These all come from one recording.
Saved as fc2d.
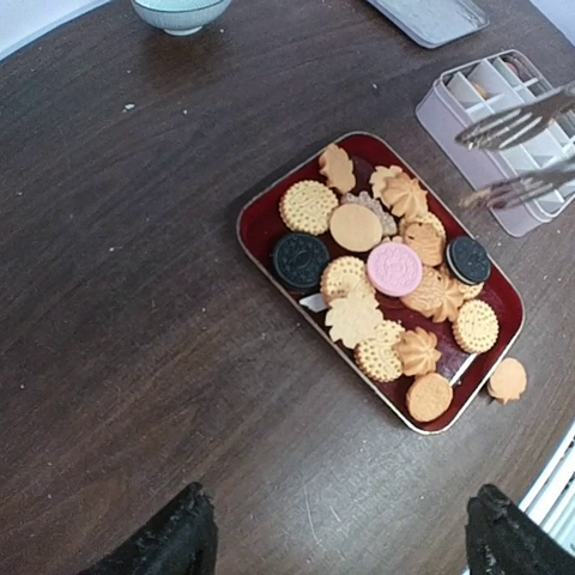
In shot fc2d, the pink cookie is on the right.
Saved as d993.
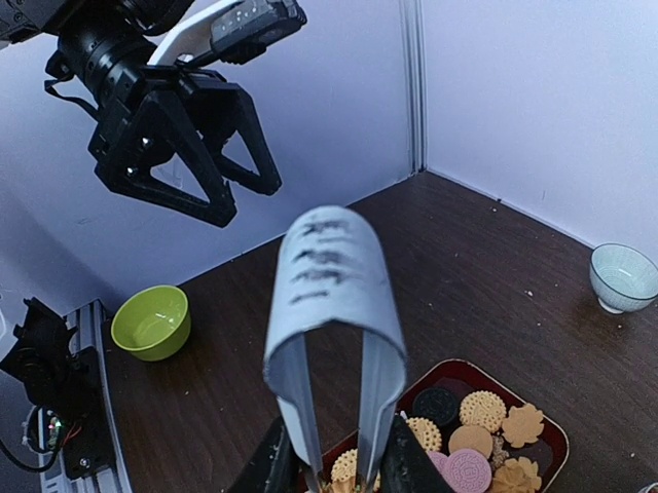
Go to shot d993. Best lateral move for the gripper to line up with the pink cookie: right.
